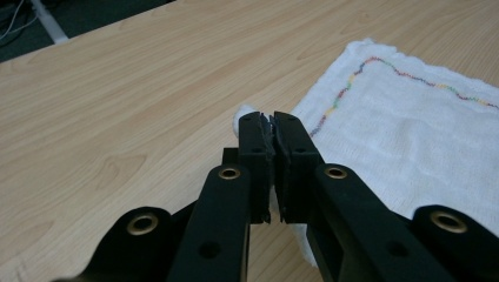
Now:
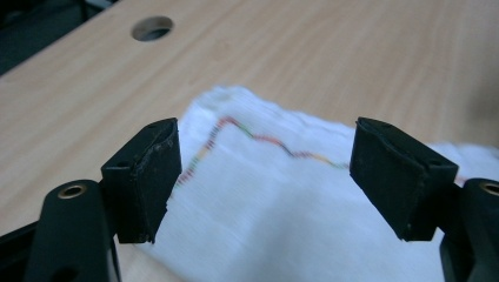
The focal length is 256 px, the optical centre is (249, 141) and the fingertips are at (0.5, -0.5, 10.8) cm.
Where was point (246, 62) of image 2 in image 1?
[386, 29]
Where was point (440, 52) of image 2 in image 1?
out of view
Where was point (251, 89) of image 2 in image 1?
[394, 46]
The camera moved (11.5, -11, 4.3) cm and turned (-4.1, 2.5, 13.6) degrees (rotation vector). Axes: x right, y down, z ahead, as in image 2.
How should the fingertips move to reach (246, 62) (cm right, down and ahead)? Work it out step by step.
In image 1: (386, 29)
Lens distortion: small
Corrected for the turn = (386, 29) rotated by (4.1, -2.5, -13.6) degrees = (344, -20)
Disparity in x = 344 - 246 = 98 px
Pixels from centre = 344 - 249 = 95 px
Depth = (focal length · move right - pixels from centre · move ahead) / disparity = (256 · 11.5 - 95 · 4.3) / 98 = (2944 - 408.5) / 98 = 2535.5 / 98 = 25.9 cm
Right of the camera = (x - centre x) · depth / focal length = (246 - 249) · 25.9 / 256 = -0.3 cm
Down from the camera = (y - centre y) · depth / focal length = (62 - 141) · 25.9 / 256 = -8.0 cm
From the fingertips = (right, down, depth) - fingertips = (-0.3, -8.0, 25.9) - (0.5, -0.5, 10.8) = (-0.8, -7.5, 15.1) cm
Would the fingertips close on that exact spot? no
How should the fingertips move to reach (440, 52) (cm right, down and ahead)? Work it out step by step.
In image 1: out of view, so can't triangulate
Estimated depth ≈ 24.4 cm
Right of the camera ≈ 18.4 cm
Down from the camera ≈ -8.6 cm
From the fingertips = (right, down, depth) - fingertips = (18.4, -8.6, 24.4) - (0.5, -0.5, 10.8) = (17.9, -8.1, 13.6) cm
Would the fingertips close on that exact spot? no
